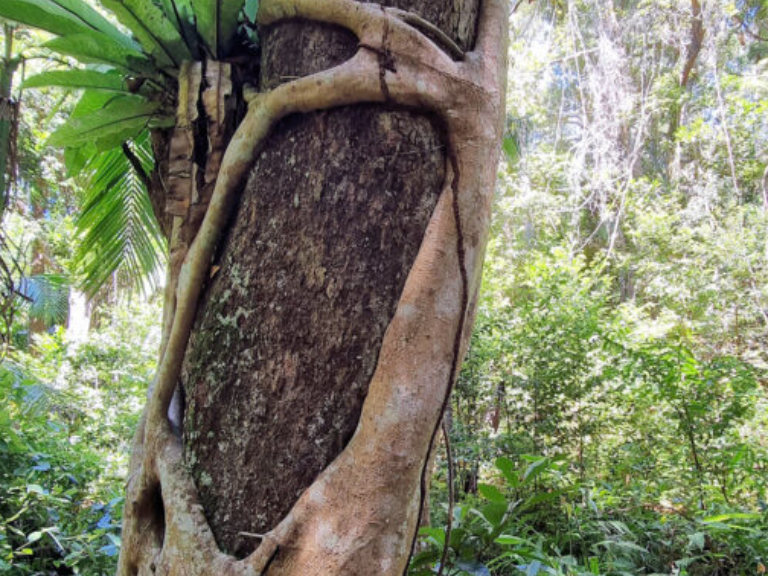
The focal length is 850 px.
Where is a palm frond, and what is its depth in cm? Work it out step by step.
Location: (119, 220)
Edge pixels: (121, 148), (121, 279)
Size in pixels = 279 - 148 = 131 px
True size: about 45.0 cm
Distance = focal length * true size / size in pixels = 850 * 45.0 / 131 = 292.0 cm
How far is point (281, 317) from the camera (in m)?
1.699
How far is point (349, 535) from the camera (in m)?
1.586
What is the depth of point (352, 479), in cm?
160.9
